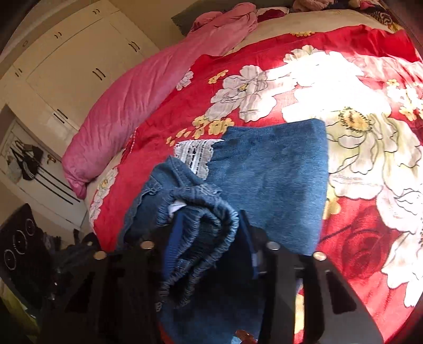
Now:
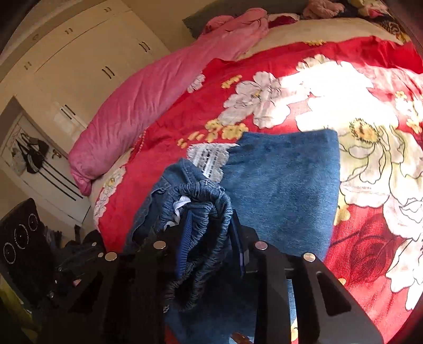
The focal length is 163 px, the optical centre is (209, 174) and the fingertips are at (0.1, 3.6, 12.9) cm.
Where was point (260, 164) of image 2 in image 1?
[245, 158]
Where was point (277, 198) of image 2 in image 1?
[263, 193]
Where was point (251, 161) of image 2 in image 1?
[236, 155]
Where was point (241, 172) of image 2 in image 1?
[226, 167]
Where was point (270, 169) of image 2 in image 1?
[256, 164]
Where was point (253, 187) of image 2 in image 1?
[238, 183]
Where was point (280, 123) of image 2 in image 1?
[266, 116]
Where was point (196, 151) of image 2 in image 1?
[182, 148]
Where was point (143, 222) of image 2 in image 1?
[132, 223]
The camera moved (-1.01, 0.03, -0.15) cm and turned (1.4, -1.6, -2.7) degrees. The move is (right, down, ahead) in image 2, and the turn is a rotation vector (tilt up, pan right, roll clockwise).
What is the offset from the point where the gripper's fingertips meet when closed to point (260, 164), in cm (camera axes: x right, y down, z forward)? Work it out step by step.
Match in image 1: (245, 158)
Lens distortion: too large to triangulate
Estimated depth ≈ 14.0 cm
Right of the camera ≈ 4.6 cm
Down from the camera ≈ -0.9 cm
Offset = (right, down, depth) − fingertips = (4.6, -0.9, 14.0) − (0.1, 3.6, 12.9) = (4.5, -4.5, 1.1) cm
Between the fingers? no
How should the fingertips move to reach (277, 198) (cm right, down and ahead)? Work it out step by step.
Match in image 1: (263, 193)
Lens distortion: too large to triangulate
Estimated depth ≈ 11.8 cm
Right of the camera ≈ 5.3 cm
Down from the camera ≈ 1.9 cm
Offset = (right, down, depth) − fingertips = (5.3, 1.9, 11.8) − (0.1, 3.6, 12.9) = (5.2, -1.7, -1.1) cm
Between the fingers? no
